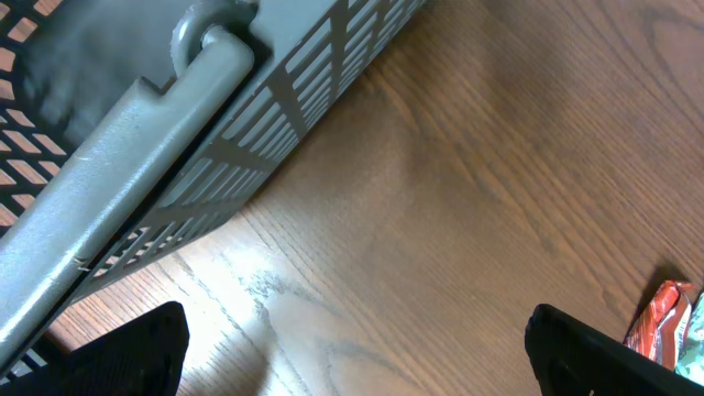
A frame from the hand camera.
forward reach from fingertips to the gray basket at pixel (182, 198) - 6.6 cm
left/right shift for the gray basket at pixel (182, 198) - left: 7.3 cm
